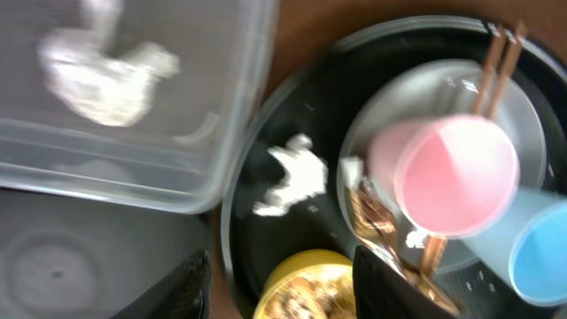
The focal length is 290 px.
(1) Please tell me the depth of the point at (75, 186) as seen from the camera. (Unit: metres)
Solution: The point at (75, 186) sits about 0.24 m away.
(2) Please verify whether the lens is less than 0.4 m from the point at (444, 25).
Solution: yes
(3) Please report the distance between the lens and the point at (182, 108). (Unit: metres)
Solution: Roughly 0.24 m from the viewpoint.
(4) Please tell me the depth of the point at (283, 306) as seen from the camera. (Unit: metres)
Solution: Around 0.26 m.
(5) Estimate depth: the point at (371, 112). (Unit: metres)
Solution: Close to 0.25 m.
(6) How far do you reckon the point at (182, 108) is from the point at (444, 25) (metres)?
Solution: 0.22 m or so.
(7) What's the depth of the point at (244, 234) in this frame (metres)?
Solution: Roughly 0.26 m.
